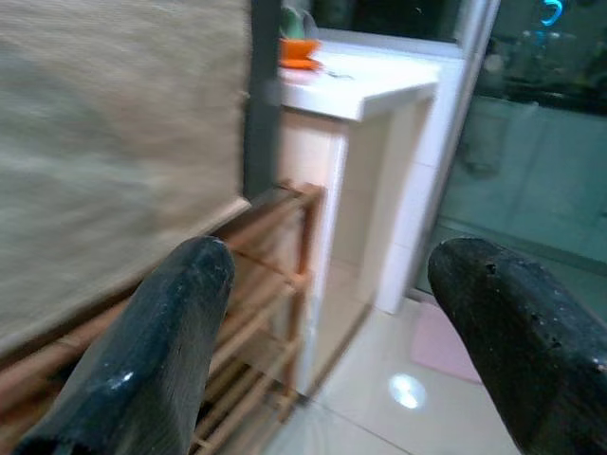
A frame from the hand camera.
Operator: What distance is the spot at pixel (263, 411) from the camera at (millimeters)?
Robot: Approx. 891mm.
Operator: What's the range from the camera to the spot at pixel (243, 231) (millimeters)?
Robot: Approx. 521mm.
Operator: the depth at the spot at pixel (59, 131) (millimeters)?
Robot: Approx. 271mm.
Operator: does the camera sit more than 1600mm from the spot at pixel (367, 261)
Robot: Nope.
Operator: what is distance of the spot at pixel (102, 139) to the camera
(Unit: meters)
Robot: Approx. 0.301m.
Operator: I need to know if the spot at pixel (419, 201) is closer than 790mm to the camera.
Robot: Nope.
